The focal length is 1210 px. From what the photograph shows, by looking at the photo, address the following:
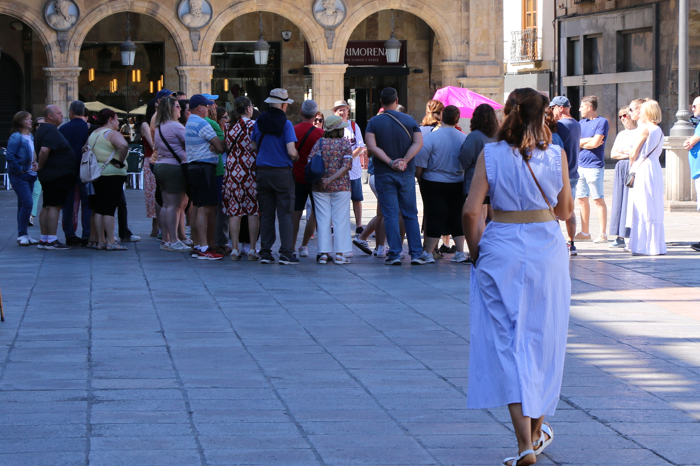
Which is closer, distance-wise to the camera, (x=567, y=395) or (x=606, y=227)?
(x=567, y=395)

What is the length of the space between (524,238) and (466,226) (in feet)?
0.83

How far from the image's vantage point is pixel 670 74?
32.8 meters

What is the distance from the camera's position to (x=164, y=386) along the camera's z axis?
6617 millimetres

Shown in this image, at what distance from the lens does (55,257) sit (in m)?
13.0

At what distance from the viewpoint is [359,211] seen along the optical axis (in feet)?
46.1

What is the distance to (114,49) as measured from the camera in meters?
30.4

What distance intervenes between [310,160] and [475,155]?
1.79 m

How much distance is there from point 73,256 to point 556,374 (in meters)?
8.71

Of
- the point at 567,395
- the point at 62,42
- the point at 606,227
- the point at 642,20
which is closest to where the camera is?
the point at 567,395

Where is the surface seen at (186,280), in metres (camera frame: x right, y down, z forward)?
(-1.51, 0.44, 11.11)

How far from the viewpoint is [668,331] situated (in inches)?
331

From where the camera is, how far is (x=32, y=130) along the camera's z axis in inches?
742

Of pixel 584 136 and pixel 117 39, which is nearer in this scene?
pixel 584 136

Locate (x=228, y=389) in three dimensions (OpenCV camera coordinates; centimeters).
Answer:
(-66, 85, 655)

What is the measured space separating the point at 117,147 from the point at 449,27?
16853 millimetres

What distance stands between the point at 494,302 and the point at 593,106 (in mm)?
8694

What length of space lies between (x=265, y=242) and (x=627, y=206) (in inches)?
157

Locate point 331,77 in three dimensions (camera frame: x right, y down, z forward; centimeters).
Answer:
(-44, -370, 2872)

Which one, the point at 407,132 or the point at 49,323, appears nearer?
the point at 49,323

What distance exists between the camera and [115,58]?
30.5 metres

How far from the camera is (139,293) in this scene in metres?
10.2

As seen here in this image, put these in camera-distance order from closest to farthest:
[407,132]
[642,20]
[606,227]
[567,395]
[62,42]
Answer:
1. [567,395]
2. [407,132]
3. [606,227]
4. [62,42]
5. [642,20]
